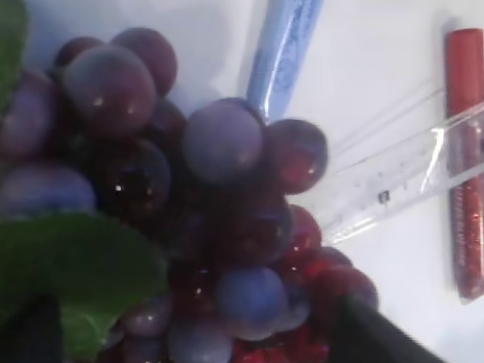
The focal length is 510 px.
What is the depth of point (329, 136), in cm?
19.2
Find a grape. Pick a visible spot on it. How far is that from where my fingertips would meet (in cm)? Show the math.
Where the fingertips would meet: at (196, 329), depth ≈ 12.0 cm
Grape: at (148, 44), depth ≈ 12.5 cm
Forward = object depth - fingertip depth = 12.5 - 12.0 = 0.5 cm
Right of the fingertips ≈ -1.2 cm
Down from the fingertips ≈ -6.8 cm
Straight-line distance = sqrt(forward^2 + right^2 + down^2) = sqrt(0.5^2 + (-1.2)^2 + (-6.8)^2) = 6.9 cm
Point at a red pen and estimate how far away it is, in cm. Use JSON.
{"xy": [465, 57], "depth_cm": 19.7}
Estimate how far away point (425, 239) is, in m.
0.231
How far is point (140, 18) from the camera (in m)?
0.149
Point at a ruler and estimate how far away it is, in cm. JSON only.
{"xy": [406, 174], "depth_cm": 21.0}
